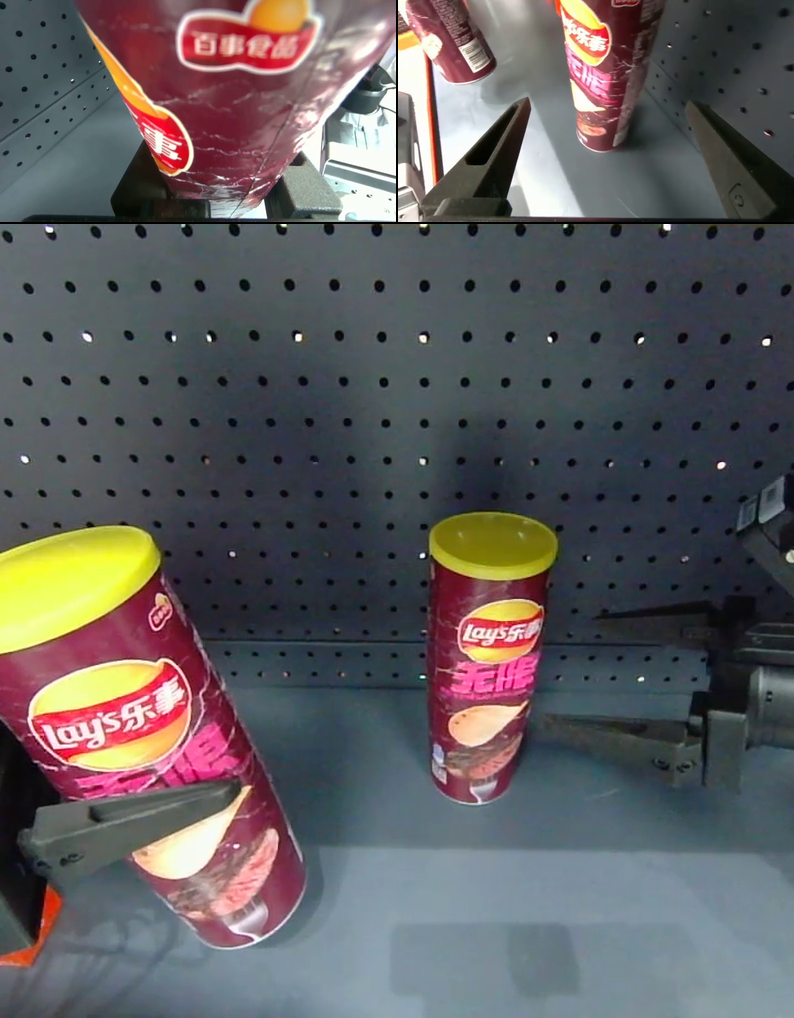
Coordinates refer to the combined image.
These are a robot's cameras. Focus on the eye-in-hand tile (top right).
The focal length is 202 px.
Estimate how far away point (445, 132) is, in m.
0.278
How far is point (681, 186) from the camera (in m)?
0.234
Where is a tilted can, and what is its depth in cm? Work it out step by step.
Position in the image: (451, 37)
Edge pixels: (424, 50), (473, 22)
Apparent span = sqrt((473 - 424)^2 + (50 - 22)^2) = 56 px
Physical span ≈ 6.0 cm
Distance = focal length * physical span / apparent span = 202 * 6.0 / 56 = 21.6 cm
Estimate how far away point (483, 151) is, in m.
0.083
